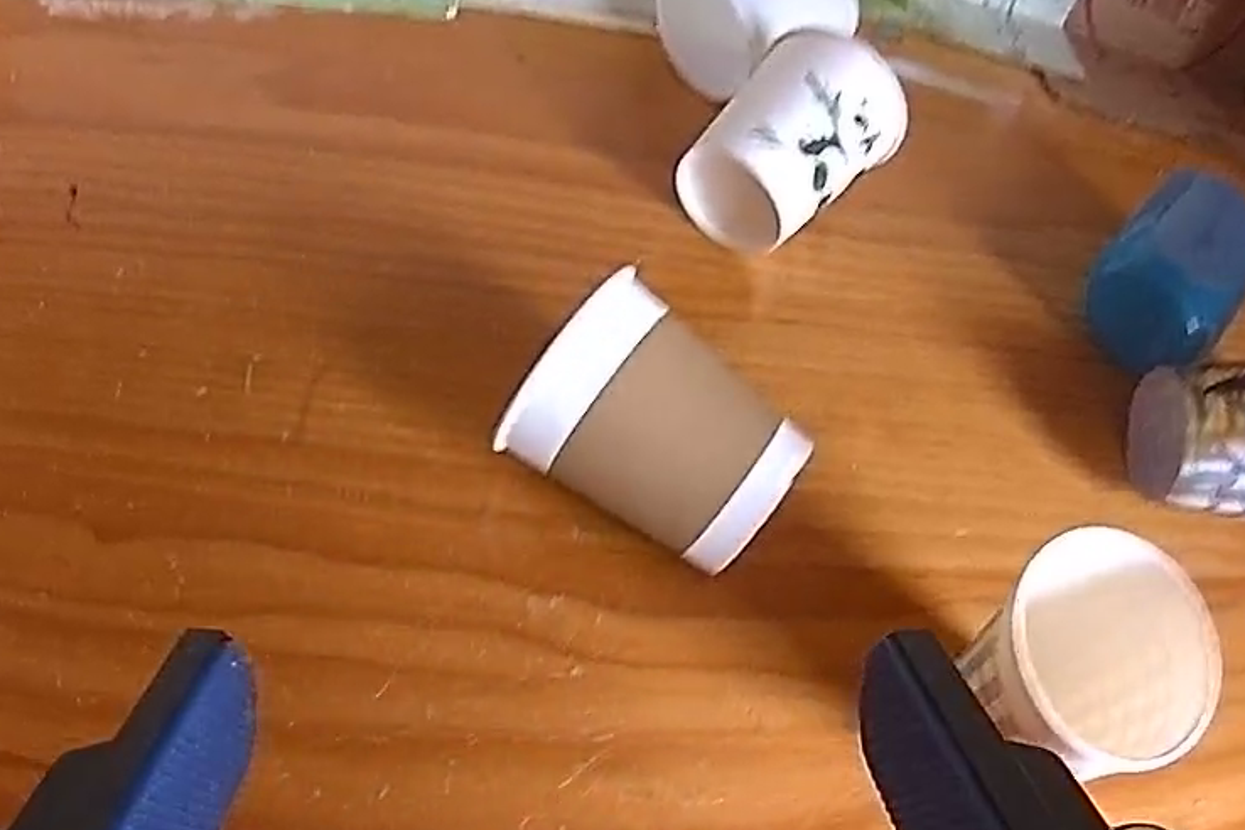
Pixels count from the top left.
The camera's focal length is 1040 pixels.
To grasp the printed cup at (633, 410), what opening width is needed in centimeters? 6.0
Next: overall length of the printed cup at (633, 410). Use centimeters. 8.4
Okay, the printed cup at (633, 410) versus the plain white cup at (727, 14): which one's closer to the camera? printed cup
Calculate the distance from the printed cup at (633, 410) to the plain white cup at (727, 14). Use centimeters. 23.2
